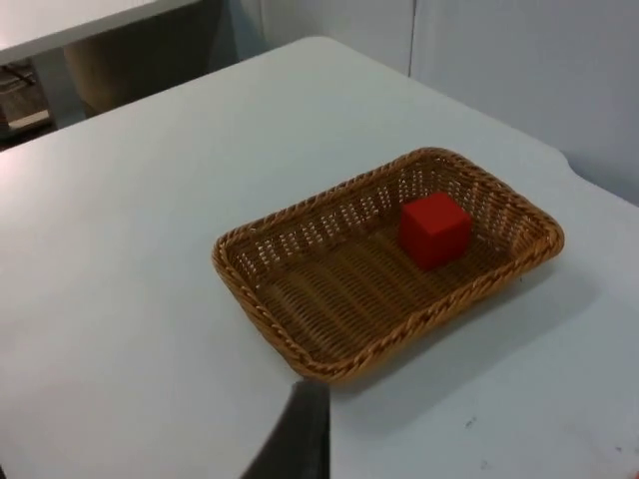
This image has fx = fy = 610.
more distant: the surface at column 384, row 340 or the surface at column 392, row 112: surface at column 392, row 112
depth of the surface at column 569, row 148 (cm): 76.1
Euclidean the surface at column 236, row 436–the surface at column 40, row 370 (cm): 19.2
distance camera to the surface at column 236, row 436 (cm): 49.3
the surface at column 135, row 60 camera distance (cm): 140.9
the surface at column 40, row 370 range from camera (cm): 54.3
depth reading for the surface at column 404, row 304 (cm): 57.2
